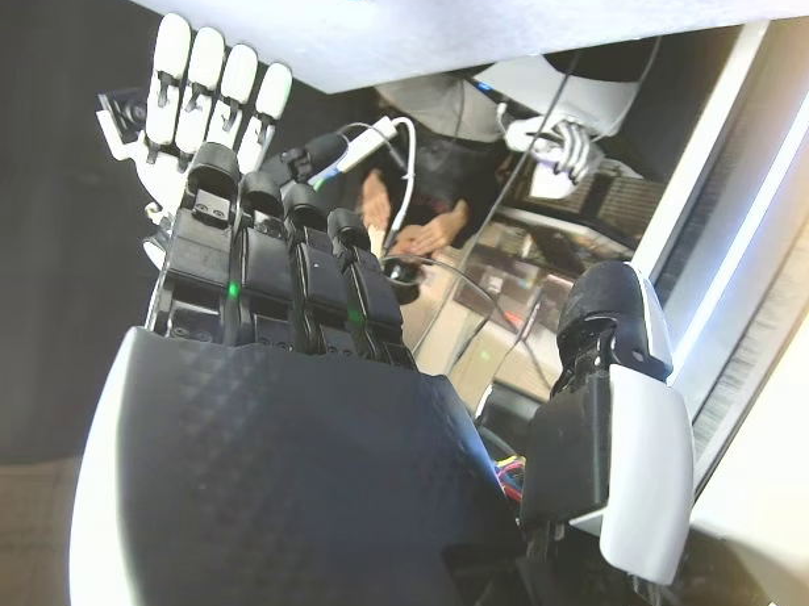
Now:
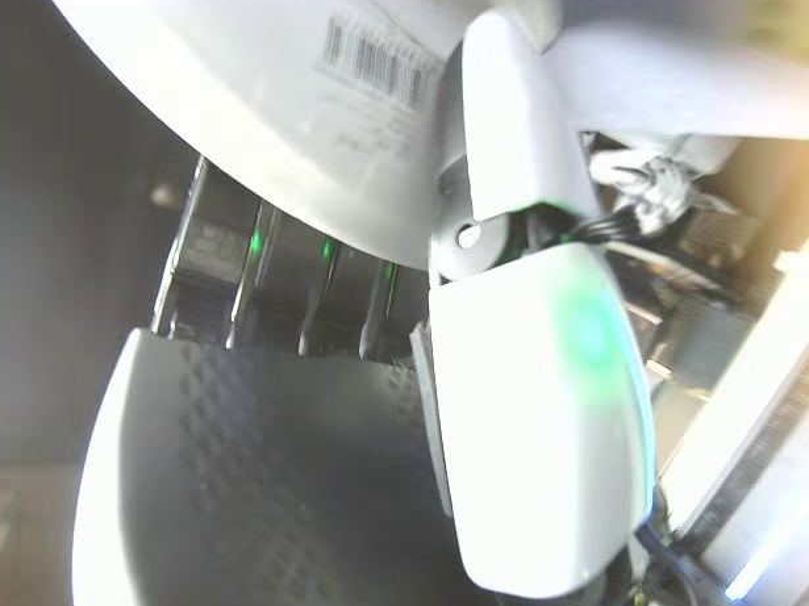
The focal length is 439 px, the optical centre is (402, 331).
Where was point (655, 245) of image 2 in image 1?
[574, 216]
